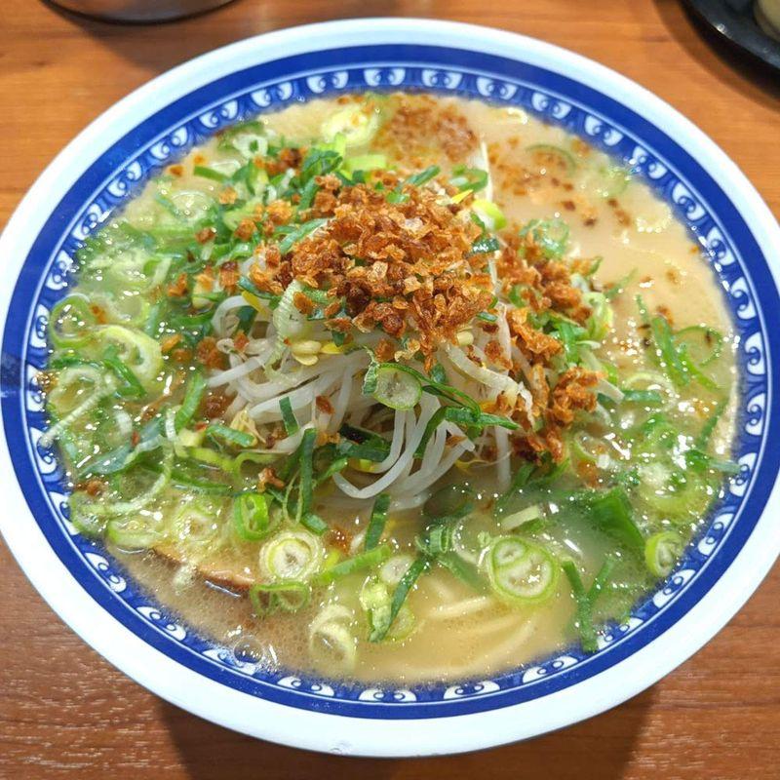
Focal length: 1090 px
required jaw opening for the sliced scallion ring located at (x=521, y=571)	1.7 cm
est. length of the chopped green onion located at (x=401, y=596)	2.5 cm
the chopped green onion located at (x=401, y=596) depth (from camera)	27.3 cm
